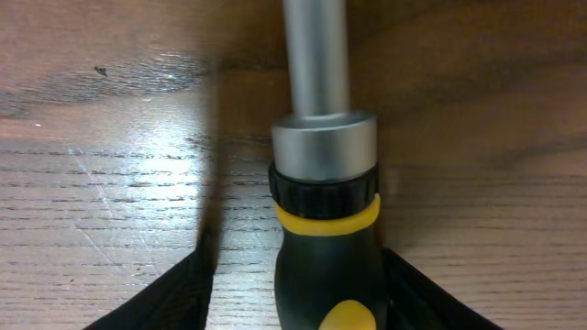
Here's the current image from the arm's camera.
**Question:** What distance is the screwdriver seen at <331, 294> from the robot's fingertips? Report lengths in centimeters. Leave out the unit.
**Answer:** 3.1

